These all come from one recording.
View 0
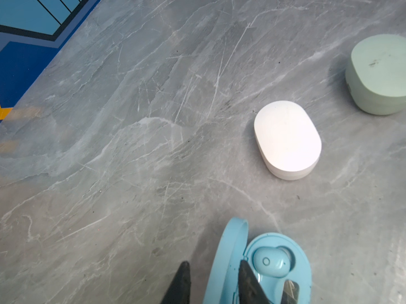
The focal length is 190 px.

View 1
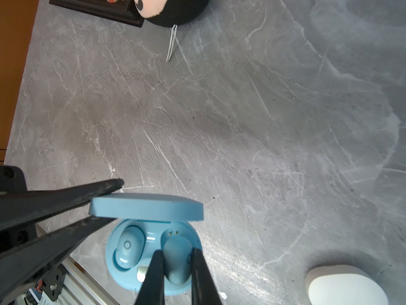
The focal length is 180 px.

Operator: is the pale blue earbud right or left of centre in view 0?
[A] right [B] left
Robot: A
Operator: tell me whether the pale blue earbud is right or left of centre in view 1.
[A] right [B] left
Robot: B
